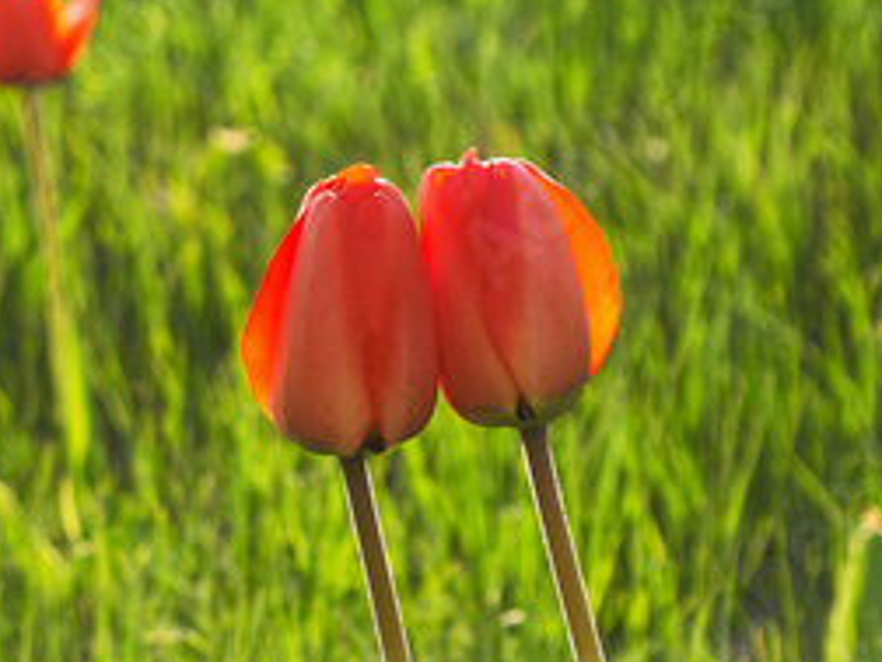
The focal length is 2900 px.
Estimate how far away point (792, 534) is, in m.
1.11
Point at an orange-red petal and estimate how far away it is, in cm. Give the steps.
Position in the image: (589, 264)
Edge pixels: (540, 169), (607, 355)
Size in the image = √((607 - 540)² + (355 - 169)²) = 198 px
True size ≈ 4.4 cm
Distance from the camera = focal length × true size / size in the image = 2900 × 4.4 / 198 = 64.4 cm
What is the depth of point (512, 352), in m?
0.62
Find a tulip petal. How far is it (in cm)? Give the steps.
Position in the image: (323, 338)
Edge pixels: (323, 194), (323, 453)
Size in the image = 453 - 194 = 259 px
True size ≈ 5.6 cm
Distance from the camera = focal length × true size / size in the image = 2900 × 5.6 / 259 = 62.7 cm
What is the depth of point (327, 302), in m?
0.62
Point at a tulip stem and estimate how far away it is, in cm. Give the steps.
Position in the image: (57, 299)
Edge pixels: (29, 85), (78, 478)
Size in the image = √((78 - 29)² + (478 - 85)²) = 396 px
True size ≈ 15.0 cm
Distance from the camera = focal length × true size / size in the image = 2900 × 15.0 / 396 = 109.8 cm
